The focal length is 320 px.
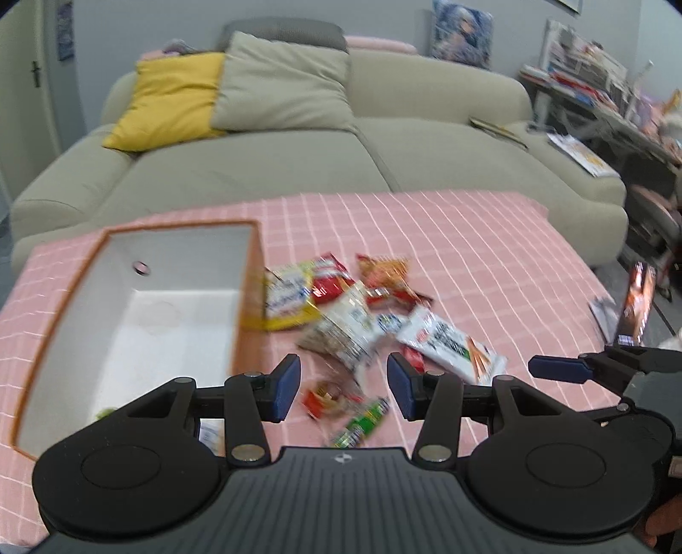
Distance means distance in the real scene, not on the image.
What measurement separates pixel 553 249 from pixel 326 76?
34.34 inches

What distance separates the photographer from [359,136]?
2.988ft

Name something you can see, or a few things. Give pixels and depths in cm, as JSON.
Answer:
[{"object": "orange box", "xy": [245, 307], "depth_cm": 27.0}, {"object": "pink checked cloth", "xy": [490, 256], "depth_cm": 51.2}]

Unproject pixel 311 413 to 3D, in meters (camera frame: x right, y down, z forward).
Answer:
(-0.030, 0.126, 0.292)

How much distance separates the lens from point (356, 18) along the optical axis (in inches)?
39.82

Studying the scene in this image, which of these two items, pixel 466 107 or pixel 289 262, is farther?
pixel 466 107

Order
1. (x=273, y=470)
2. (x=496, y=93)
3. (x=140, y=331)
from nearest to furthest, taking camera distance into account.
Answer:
1. (x=273, y=470)
2. (x=140, y=331)
3. (x=496, y=93)

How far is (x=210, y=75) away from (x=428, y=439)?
3.730ft

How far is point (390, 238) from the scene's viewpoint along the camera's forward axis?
52.6cm

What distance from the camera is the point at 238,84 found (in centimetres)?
78.7

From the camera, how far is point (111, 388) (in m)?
0.29

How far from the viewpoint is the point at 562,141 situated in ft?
3.27

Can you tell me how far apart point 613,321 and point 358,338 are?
46.0cm

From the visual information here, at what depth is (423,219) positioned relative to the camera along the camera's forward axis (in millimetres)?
583

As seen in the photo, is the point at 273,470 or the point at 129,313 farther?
the point at 129,313

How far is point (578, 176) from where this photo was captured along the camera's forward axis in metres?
0.86

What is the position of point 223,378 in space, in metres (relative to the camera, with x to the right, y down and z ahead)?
(-0.131, 0.103, 0.322)

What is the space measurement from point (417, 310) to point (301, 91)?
0.81 meters
